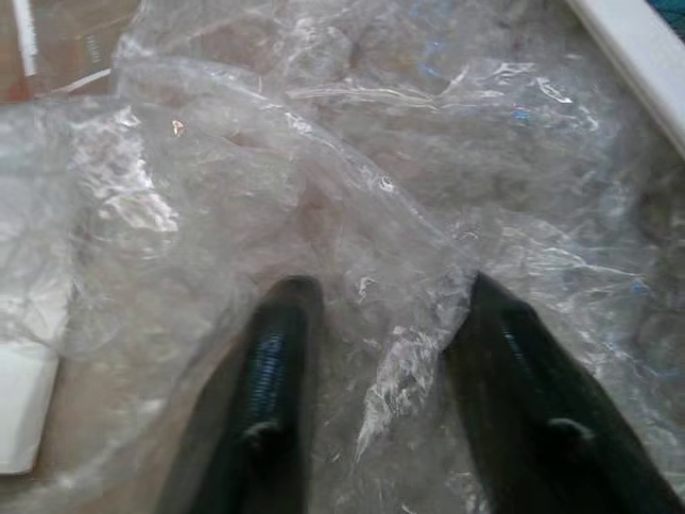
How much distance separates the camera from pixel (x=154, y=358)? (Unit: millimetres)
93 mm

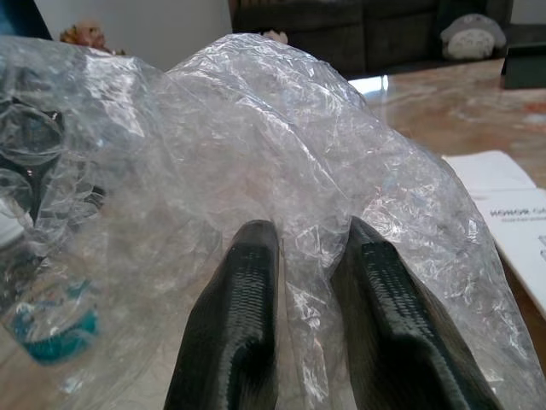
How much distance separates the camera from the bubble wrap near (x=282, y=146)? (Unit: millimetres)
111 mm

